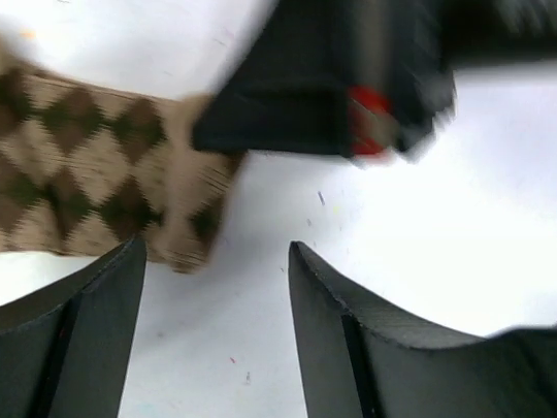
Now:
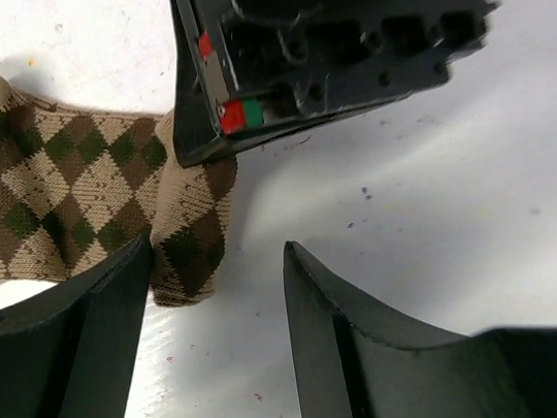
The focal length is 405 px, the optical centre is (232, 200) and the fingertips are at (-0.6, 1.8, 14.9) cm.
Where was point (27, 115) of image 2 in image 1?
[16, 78]
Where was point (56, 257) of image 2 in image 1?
[54, 229]
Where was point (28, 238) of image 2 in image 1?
[31, 211]
